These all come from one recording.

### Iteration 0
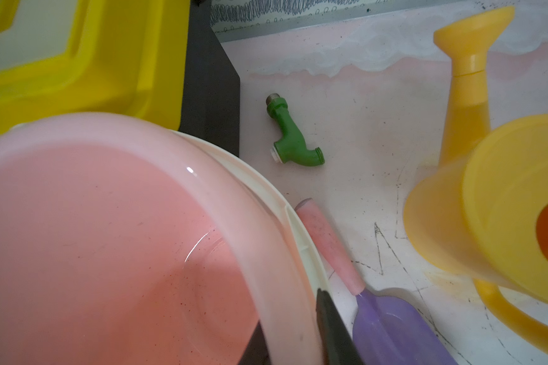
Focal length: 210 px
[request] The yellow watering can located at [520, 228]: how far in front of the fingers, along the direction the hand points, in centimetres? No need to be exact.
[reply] 3
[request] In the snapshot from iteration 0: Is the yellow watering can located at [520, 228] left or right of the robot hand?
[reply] right
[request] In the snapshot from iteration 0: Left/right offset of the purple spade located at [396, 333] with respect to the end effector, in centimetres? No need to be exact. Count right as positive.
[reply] 9

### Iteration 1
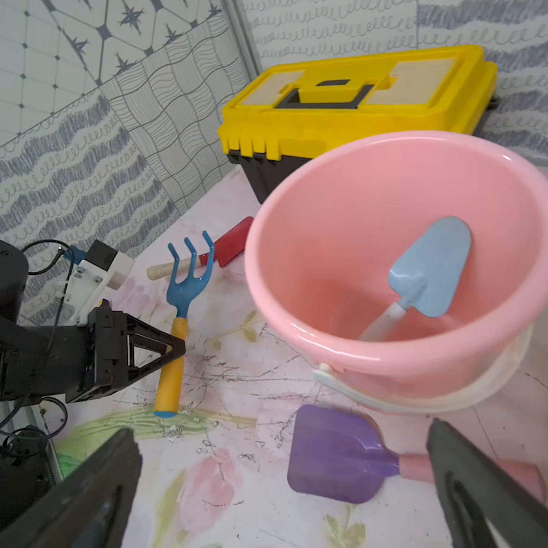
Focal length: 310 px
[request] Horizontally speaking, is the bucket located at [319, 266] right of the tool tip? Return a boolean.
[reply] true
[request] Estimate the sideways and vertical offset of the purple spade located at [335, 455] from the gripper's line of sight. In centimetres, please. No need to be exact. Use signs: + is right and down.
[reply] 5, 20
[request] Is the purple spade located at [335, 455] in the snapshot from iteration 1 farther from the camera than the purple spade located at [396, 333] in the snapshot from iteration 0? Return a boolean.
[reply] true
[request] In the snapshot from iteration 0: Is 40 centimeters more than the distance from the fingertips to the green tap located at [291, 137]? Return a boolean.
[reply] true
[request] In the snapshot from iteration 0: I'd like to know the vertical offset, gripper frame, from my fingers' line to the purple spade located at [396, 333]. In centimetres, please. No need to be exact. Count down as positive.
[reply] 12
